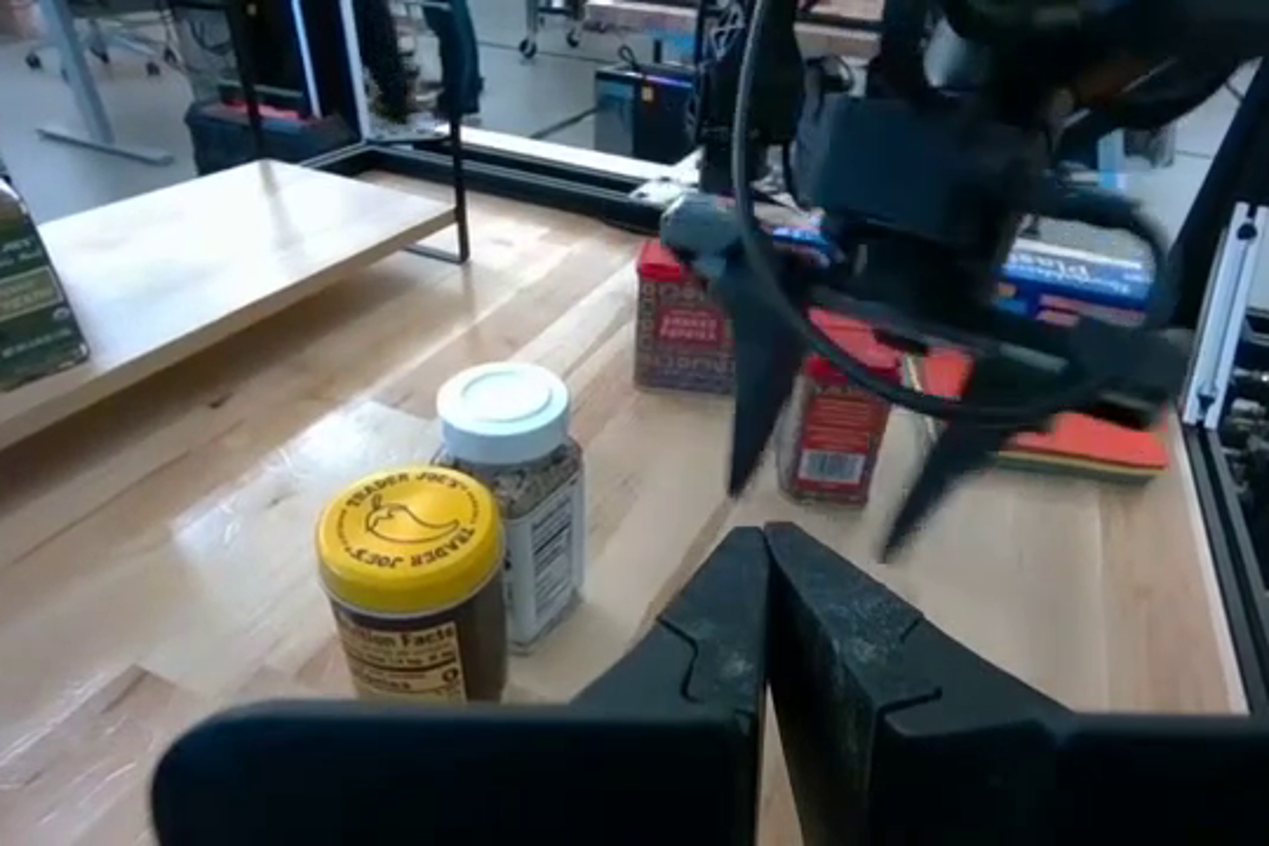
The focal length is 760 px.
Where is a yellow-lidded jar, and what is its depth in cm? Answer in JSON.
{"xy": [410, 527], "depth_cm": 20.7}
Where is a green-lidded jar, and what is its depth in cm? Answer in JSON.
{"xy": [3, 320], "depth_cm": 33.2}
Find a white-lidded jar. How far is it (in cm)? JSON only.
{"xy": [504, 400], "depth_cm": 25.6}
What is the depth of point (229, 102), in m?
2.64
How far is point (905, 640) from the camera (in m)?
0.07
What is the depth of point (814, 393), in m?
0.36
